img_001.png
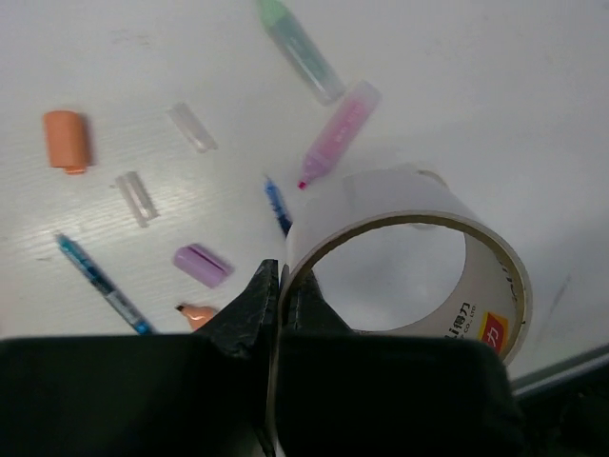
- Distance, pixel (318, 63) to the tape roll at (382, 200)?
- ~0.213 m
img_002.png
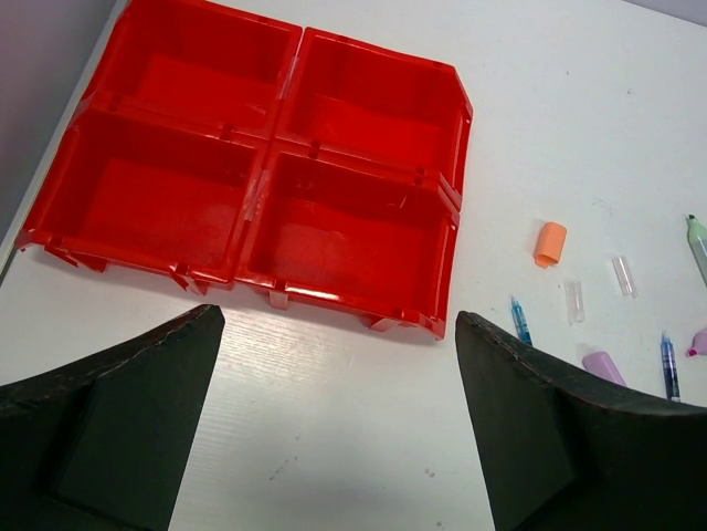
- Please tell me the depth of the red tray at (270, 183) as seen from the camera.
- I'd estimate 0.338 m.
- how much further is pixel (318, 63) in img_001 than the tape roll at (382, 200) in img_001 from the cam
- Just about 0.171 m.
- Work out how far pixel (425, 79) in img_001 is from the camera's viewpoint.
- Estimated at 0.326 m.
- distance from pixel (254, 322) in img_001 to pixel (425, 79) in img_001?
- Approximately 0.308 m.
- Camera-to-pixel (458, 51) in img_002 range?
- I'd say 0.501 m.
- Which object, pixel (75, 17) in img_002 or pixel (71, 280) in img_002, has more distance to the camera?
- Pixel (75, 17) in img_002 is the farther one.
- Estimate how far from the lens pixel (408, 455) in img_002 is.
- Maybe 0.375 m.
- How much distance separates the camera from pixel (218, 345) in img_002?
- Looks like 0.150 m.
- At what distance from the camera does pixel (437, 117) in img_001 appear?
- Roughly 0.331 m.
